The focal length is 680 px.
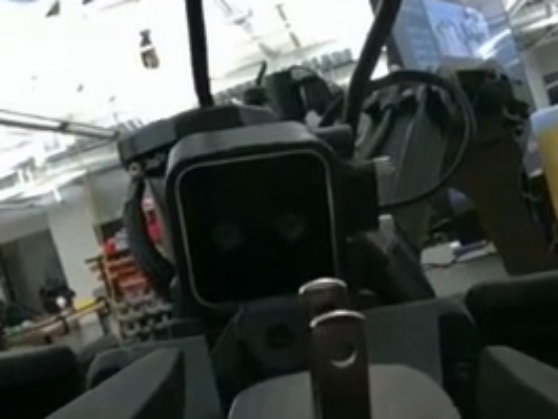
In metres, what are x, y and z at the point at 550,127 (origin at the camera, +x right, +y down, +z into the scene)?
(0.399, -0.119, 1.013)

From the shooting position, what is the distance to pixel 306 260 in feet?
0.622

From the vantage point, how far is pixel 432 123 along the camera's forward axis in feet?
1.372

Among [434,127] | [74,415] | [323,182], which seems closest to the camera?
[74,415]

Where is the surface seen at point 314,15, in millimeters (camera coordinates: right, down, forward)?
(250, -1349, 4877)

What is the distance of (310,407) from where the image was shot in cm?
8.6

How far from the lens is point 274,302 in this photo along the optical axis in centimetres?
18.3

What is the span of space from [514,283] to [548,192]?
0.924 meters

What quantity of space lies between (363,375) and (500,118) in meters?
0.422

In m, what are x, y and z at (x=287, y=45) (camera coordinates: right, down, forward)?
(0.059, -1.157, 4.926)

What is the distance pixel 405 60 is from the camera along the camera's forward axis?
93.0 centimetres

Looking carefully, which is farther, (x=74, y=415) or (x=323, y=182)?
(x=323, y=182)

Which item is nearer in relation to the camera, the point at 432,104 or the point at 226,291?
the point at 226,291

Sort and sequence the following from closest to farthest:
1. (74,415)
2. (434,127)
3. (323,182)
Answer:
(74,415) → (323,182) → (434,127)

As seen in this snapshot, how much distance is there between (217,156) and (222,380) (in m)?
0.057

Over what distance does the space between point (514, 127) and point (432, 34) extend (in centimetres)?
59.5

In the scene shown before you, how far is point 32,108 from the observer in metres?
4.720

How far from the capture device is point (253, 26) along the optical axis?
4.856m

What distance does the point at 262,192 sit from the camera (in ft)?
0.601

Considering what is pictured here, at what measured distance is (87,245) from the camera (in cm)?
498.2

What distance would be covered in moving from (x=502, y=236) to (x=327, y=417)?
0.489m

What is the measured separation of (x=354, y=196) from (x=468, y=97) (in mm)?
287

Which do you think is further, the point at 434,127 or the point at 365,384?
the point at 434,127
